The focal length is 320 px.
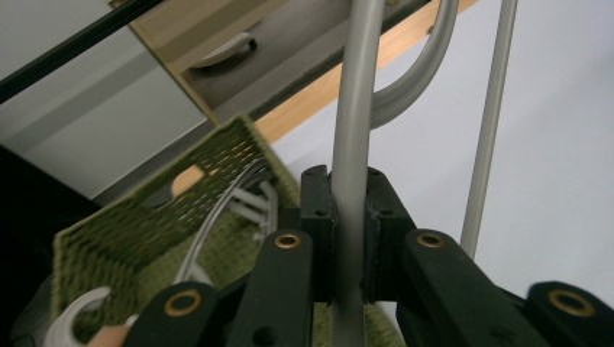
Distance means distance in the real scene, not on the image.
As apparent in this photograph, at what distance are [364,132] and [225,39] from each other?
146.7 cm

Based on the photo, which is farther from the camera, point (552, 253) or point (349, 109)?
point (552, 253)

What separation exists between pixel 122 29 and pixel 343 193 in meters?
1.367

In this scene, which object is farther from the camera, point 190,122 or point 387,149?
point 190,122

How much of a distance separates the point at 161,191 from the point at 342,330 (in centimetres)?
35.4

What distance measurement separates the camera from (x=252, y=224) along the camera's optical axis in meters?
0.416

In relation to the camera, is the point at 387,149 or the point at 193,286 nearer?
the point at 193,286

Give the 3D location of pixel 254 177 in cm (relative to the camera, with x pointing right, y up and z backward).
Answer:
(-7.1, -0.5, -41.8)

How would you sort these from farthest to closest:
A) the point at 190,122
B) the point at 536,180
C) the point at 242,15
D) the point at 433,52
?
the point at 190,122 → the point at 242,15 → the point at 536,180 → the point at 433,52

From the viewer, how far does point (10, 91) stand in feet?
2.809

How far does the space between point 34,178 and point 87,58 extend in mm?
462

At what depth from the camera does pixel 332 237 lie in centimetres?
7.9

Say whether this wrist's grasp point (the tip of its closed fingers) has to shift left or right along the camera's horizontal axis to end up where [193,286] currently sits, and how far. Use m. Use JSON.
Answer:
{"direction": "left", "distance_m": 0.033}

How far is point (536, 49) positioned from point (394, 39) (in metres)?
0.223

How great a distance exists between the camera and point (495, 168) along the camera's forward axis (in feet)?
1.159

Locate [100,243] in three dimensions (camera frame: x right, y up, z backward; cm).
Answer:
(-25.8, -8.7, -38.8)

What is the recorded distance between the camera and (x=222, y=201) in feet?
1.263

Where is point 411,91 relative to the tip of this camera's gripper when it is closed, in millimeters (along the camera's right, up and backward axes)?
(28, 37, -1)

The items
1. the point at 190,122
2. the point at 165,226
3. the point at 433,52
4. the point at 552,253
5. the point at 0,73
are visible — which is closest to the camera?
the point at 433,52

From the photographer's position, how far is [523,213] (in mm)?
317

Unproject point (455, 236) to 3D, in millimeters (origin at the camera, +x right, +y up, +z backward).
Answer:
(154, -66, -326)

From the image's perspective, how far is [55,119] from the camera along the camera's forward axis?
1191 mm

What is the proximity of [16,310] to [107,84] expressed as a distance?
926mm

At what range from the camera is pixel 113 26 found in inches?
34.71

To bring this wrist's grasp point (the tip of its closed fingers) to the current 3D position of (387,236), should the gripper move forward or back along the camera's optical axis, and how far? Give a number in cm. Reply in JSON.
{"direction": "back", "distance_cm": 3.5}

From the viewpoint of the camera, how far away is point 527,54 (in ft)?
1.403

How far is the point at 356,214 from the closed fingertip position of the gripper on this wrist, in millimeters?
28
